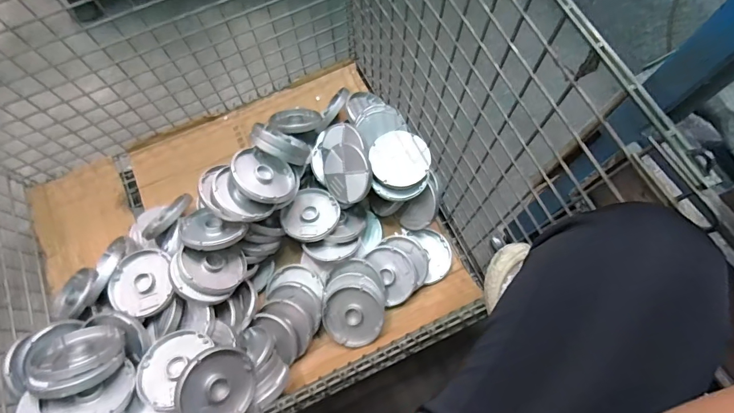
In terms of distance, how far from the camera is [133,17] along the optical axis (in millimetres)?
807

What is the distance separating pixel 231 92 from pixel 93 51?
1.123 feet

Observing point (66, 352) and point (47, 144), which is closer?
point (66, 352)

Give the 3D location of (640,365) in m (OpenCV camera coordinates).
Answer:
(0.204, 0.118, 0.301)

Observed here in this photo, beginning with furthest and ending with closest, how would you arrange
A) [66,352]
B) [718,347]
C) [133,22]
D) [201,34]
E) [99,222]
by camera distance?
[99,222]
[201,34]
[133,22]
[66,352]
[718,347]

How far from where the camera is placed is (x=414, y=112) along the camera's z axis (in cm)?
92.7

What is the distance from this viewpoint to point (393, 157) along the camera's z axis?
923 millimetres

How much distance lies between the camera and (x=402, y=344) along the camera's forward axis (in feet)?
2.050

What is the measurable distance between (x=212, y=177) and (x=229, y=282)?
0.738ft

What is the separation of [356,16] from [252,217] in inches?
22.07

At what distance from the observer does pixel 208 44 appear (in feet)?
3.053

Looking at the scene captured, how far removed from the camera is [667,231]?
0.311 meters

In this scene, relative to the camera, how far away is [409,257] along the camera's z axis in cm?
94.6

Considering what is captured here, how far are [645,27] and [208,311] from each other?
62.71 inches

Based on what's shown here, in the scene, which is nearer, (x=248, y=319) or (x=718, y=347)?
(x=718, y=347)

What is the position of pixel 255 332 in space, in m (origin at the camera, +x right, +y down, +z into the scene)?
(-0.249, 0.280, 0.900)

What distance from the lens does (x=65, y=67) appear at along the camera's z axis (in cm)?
83.9

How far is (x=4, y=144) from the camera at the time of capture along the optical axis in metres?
0.921

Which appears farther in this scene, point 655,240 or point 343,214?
point 343,214

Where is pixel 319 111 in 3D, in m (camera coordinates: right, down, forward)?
(-0.137, -0.272, 1.161)

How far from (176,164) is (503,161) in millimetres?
888

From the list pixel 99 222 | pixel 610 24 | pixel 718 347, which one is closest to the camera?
pixel 718 347

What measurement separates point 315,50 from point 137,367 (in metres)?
0.866
